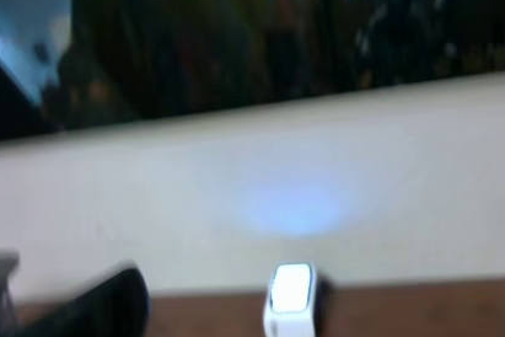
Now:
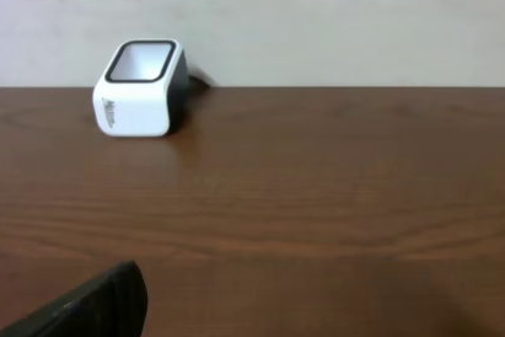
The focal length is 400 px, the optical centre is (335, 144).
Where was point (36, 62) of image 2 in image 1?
[211, 277]
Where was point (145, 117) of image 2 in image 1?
[298, 335]
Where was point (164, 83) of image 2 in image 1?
[309, 309]
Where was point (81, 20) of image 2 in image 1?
[243, 249]
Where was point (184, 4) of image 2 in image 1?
[313, 235]
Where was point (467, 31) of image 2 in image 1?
out of view
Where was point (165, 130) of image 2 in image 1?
out of view
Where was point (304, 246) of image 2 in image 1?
out of view
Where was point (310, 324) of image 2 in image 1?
out of view
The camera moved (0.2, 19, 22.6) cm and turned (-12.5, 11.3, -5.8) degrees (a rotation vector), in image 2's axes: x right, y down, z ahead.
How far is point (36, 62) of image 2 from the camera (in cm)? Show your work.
In image 1: (211, 277)
Lens distortion: small
Corrected for the turn = (211, 277) rotated by (12.5, -11.3, 5.8) degrees = (116, 175)
Parallax in y = 175 - 62 = 113 px
Pixels from centre = 175 - 144 = 31 px
Depth = (focal length * move down - pixels from centre * move ahead) / parallax = (400 * 19 - 31 * 22.6) / 113 = (7600 - 700.6) / 113 = 6899.4 / 113 = 61.1 cm
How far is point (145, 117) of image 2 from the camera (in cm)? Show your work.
In image 1: (298, 335)
Lens distortion: small
Corrected for the turn = (298, 335) rotated by (12.5, -11.3, 5.8) degrees = (207, 234)
Parallax in y = 234 - 117 = 117 px
Pixels from centre = 234 - 144 = 90 px
Depth = (focal length * move down - pixels from centre * move ahead) / parallax = (400 * 19 - 90 * 22.6) / 117 = (7600 - 2034) / 117 = 5566 / 117 = 47.6 cm
